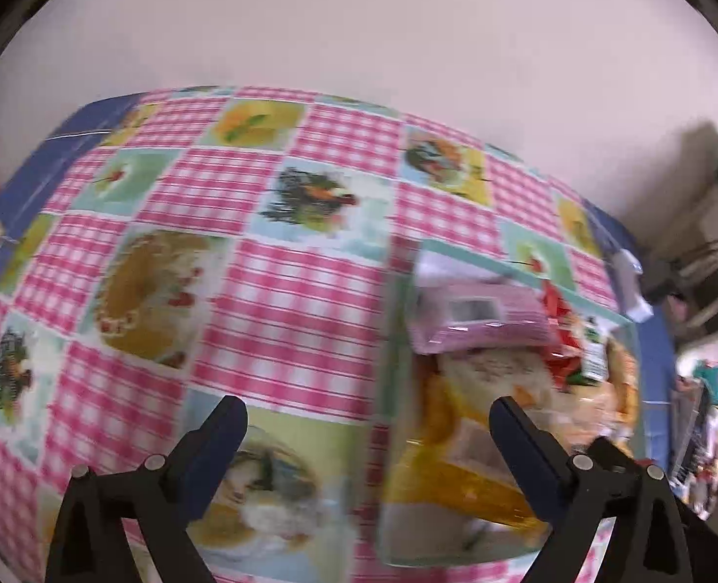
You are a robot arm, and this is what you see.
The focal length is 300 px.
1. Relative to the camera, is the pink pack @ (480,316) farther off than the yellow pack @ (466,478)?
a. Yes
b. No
a
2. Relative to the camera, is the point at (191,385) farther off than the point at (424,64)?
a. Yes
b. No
b
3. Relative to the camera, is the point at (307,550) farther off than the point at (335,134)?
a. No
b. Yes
a
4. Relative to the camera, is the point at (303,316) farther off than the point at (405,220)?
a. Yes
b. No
b
